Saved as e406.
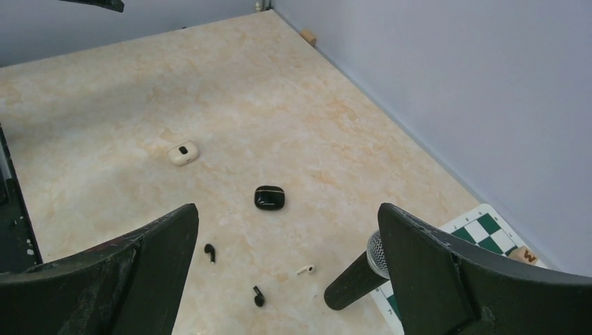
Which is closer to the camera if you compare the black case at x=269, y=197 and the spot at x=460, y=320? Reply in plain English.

Comparing the black case at x=269, y=197 with the spot at x=460, y=320, the nearer to the camera is the spot at x=460, y=320.

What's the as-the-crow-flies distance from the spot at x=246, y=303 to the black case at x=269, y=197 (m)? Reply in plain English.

The distance from the spot at x=246, y=303 to the black case at x=269, y=197 is 0.170 m.

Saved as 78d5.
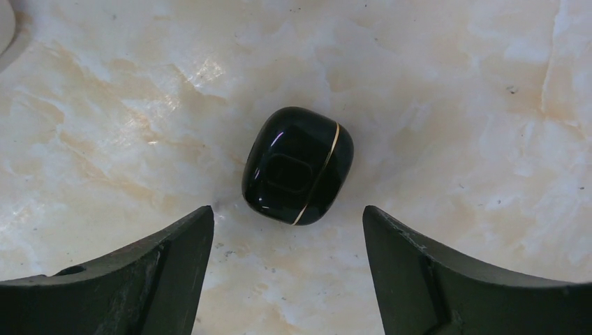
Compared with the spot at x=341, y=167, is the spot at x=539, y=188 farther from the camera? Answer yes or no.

yes

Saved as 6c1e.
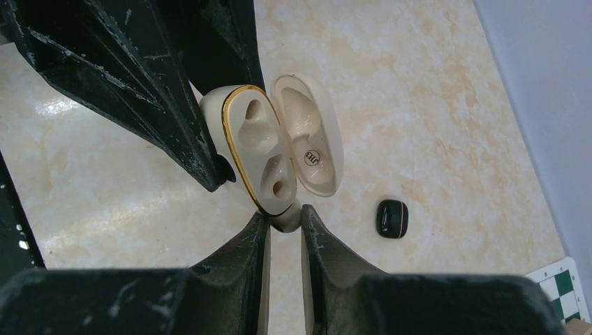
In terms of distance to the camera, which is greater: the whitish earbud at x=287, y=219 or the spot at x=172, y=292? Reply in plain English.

Measured from the camera, the farther of the whitish earbud at x=287, y=219 and the spot at x=172, y=292 is the whitish earbud at x=287, y=219.

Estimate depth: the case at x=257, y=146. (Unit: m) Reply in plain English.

The range from the camera to the case at x=257, y=146 is 0.110 m.

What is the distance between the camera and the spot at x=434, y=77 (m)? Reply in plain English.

From the look of it, the spot at x=434, y=77 is 0.479 m from the camera.

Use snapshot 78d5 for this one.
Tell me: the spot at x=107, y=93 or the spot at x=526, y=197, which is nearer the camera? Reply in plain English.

Between the spot at x=107, y=93 and the spot at x=526, y=197, the lens is nearest to the spot at x=107, y=93.

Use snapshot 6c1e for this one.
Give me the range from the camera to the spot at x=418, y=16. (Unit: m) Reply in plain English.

The estimated depth of the spot at x=418, y=16 from the camera is 0.481 m.

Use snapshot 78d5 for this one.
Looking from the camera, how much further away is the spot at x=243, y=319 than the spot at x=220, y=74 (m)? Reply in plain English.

Along the depth axis, the spot at x=243, y=319 lies beyond the spot at x=220, y=74 by 0.050 m.

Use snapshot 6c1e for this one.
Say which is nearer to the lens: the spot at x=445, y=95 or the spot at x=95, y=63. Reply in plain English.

Looking at the spot at x=445, y=95 and the spot at x=95, y=63, what sits nearer the lens is the spot at x=95, y=63.

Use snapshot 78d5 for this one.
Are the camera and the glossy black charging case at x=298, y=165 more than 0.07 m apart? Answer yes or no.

yes

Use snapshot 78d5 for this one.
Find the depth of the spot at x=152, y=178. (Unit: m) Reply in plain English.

In camera coordinates, the spot at x=152, y=178 has a depth of 0.146 m.

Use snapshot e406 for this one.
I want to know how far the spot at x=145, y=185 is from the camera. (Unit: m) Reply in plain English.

The distance between the lens and the spot at x=145, y=185 is 0.521 m.

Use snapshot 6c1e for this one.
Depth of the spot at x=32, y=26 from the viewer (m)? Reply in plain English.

The distance between the camera and the spot at x=32, y=26 comes out to 0.095 m.

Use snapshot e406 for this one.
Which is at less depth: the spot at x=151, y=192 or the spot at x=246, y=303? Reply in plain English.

Out of the spot at x=151, y=192 and the spot at x=246, y=303, closest to the camera is the spot at x=246, y=303.

